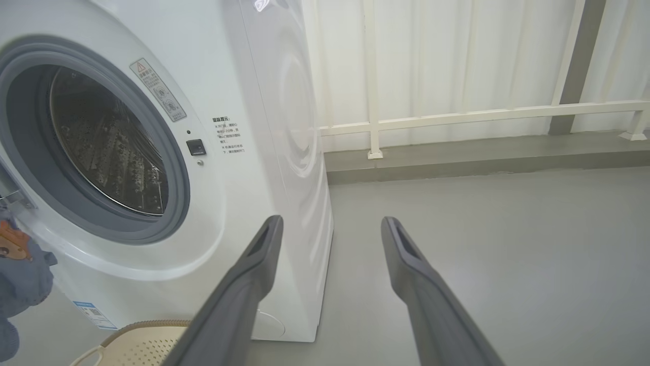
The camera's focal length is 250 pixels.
<question>What's the camera depth reading for the machine located at (254, 101)?</question>
<answer>~30.9 cm</answer>
<question>Measure the straight-line distance from the machine located at (254, 101) to point (310, 94).</question>
<answer>~35.9 cm</answer>
<question>Need depth of point (535, 60) from the camera.</question>
<answer>~98.5 cm</answer>
<question>What's the depth of point (531, 173) in this frame?</question>
<answer>~104.5 cm</answer>
<question>How far from point (487, 171) is point (332, 246)?</question>
<answer>~78.5 cm</answer>
<question>Please tell me the depth of point (332, 246) as seen from the camera.</question>
<answer>~83.0 cm</answer>
<question>How far does point (487, 171) lie from the point of view of this shot?</question>
<answer>~107.9 cm</answer>
<question>Please verify whether the lens is less than 10 cm from point (202, 15). Yes or no?</question>
<answer>no</answer>
